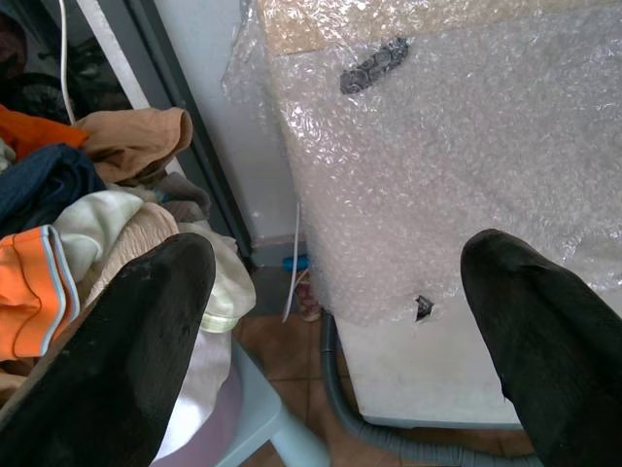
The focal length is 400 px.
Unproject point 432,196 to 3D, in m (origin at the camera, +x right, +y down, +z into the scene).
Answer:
(0.101, -0.031, 0.332)

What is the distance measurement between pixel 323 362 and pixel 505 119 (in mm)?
756

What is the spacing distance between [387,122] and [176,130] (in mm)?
317

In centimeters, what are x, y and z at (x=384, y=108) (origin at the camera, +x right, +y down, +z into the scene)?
(5.3, -9.4, 29.8)

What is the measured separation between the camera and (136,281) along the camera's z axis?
0.07 metres

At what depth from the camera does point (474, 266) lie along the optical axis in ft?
0.31

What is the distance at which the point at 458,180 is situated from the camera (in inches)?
12.57

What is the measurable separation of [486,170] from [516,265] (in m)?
0.26

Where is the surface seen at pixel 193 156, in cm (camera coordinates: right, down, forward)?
(-28.5, -18.0, 92.5)

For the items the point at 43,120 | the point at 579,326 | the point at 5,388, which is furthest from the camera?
the point at 43,120

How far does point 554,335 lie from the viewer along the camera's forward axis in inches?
2.55

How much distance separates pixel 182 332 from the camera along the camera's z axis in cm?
8.3

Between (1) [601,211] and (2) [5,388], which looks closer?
(2) [5,388]

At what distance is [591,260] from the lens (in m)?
0.34

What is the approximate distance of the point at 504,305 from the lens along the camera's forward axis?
3.14 inches

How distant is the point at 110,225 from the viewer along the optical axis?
1.123 ft

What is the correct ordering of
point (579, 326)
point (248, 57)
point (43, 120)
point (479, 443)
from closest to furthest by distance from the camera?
point (579, 326) → point (248, 57) → point (43, 120) → point (479, 443)

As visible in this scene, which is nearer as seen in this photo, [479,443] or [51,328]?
[51,328]

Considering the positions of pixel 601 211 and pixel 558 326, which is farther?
pixel 601 211

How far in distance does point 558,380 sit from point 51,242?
0.34 m

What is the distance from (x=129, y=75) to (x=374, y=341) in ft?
2.78

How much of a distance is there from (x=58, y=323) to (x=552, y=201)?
39.3 cm

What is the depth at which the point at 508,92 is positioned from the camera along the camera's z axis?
0.905ft
